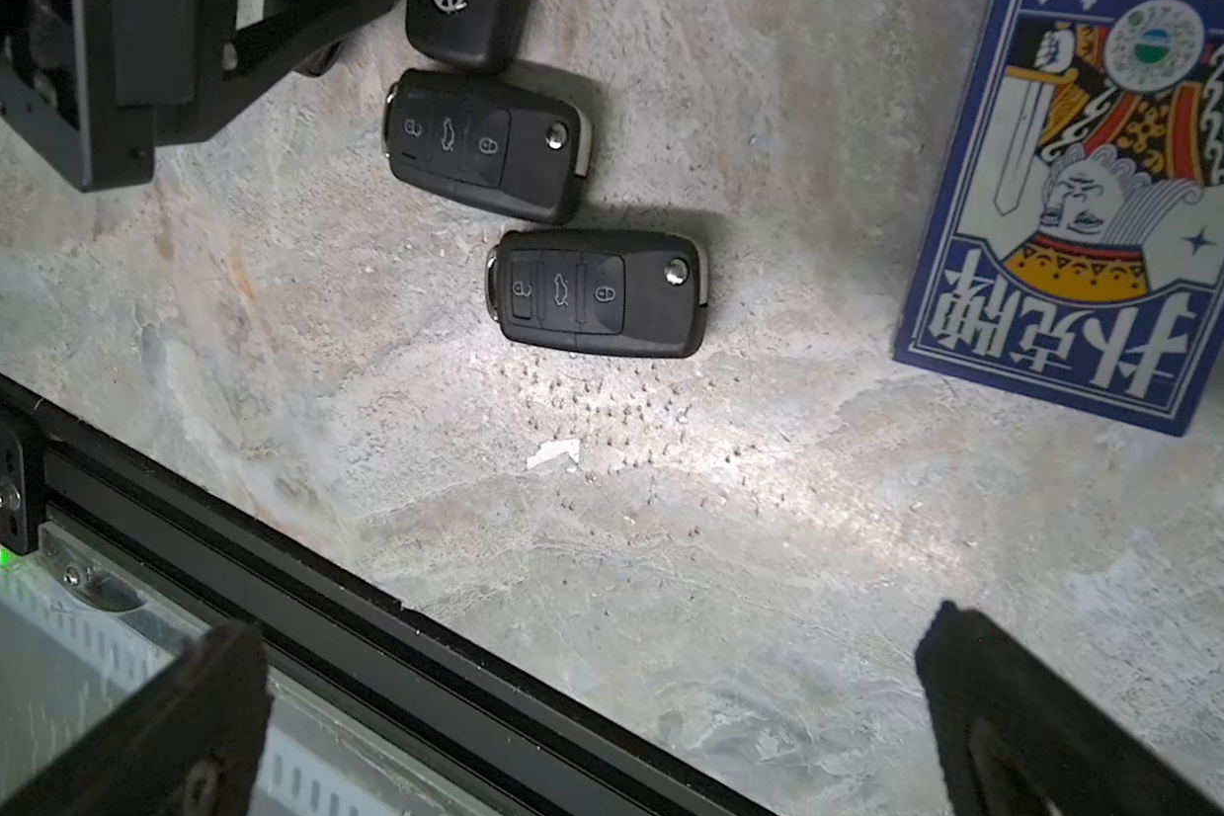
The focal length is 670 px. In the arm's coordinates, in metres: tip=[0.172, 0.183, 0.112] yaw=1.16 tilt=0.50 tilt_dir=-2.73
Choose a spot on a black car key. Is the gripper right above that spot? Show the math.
Black car key: pixel (580, 290)
Going straight down, the gripper lands at: (736, 499)
Error right in the image ≈ -0.044 m
Error up in the image ≈ 0.057 m
Image right, in the arm's axes = (cos(yaw), sin(yaw)) = (cos(1.16), sin(1.16)) = (0.399, 0.917)
Image up, in the arm's axes = (-sin(yaw), cos(yaw)) = (-0.917, 0.399)
Move = error right · image right + error up · image up = -0.044 · (0.399, 0.917) + 0.057 · (-0.917, 0.399) = (-0.070, -0.018) m
Goal = tip + move = (0.172, 0.183) + (-0.070, -0.018) = (0.102, 0.165) m
Distance to move = √((-0.070)² + (-0.018)²) = 0.072 m
Lined up (within 0.02 m)? 0.072 ≥ 0.02, so no
